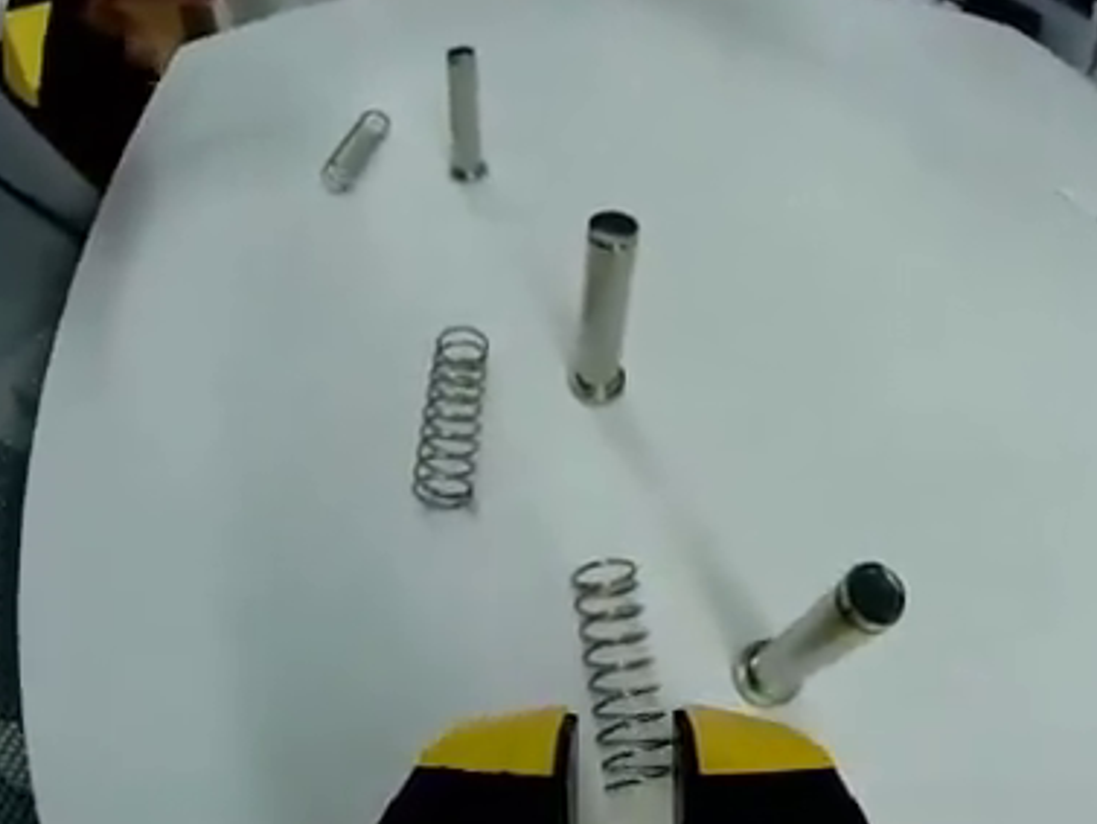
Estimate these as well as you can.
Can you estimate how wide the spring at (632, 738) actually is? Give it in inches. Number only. 0.6
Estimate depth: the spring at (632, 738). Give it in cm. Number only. 12.5
